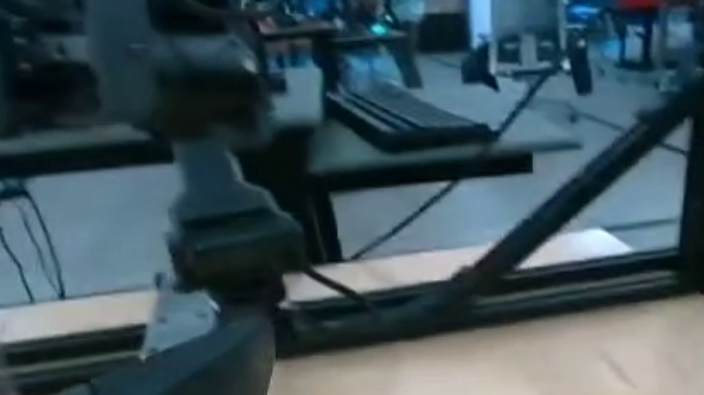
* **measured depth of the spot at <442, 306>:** 46 cm.
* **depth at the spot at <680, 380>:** 38 cm.
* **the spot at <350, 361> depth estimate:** 45 cm.
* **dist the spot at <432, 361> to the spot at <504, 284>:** 11 cm.
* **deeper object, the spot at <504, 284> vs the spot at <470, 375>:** The spot at <504, 284>.
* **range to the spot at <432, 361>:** 44 cm.
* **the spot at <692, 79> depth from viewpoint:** 43 cm.
